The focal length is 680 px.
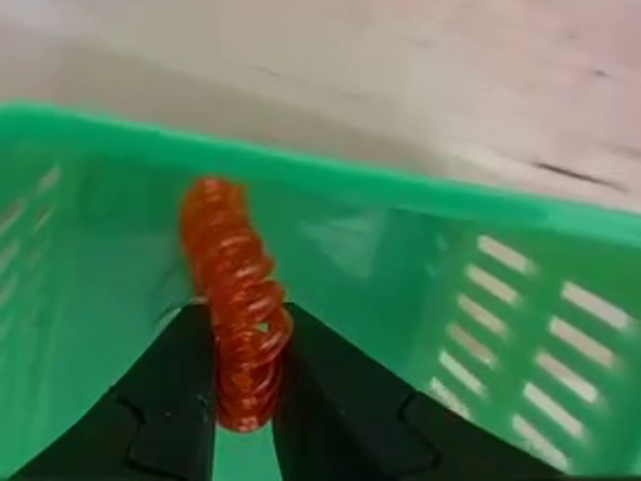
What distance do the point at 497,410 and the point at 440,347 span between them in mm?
19

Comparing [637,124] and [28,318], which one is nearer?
[28,318]

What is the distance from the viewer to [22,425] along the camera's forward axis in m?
0.147

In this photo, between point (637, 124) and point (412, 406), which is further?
point (637, 124)

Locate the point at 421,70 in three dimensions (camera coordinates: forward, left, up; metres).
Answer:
(0.148, -0.020, 0.035)

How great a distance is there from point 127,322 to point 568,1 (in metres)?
0.115

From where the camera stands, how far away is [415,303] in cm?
16.7

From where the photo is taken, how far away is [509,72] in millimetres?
153

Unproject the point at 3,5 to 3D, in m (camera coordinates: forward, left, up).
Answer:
(0.121, 0.060, 0.045)

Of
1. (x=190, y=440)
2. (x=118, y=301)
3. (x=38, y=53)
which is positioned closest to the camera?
(x=190, y=440)

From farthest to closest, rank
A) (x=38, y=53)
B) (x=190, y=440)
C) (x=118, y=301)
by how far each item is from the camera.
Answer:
(x=118, y=301) > (x=38, y=53) > (x=190, y=440)

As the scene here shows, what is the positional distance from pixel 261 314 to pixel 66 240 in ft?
0.221

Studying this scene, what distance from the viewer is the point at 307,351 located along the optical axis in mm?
87

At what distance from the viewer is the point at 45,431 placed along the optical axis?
154 mm

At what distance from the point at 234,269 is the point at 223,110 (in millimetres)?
57

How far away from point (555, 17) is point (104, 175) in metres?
0.099

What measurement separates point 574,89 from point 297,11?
0.209 ft

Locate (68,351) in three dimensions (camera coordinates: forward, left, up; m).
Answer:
(0.149, 0.057, -0.025)

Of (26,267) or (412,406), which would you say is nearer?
(412,406)

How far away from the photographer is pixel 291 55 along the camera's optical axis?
13.9cm

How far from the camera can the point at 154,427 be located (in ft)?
0.216

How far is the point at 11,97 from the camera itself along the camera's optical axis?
0.416 ft

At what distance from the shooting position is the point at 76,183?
0.137 meters
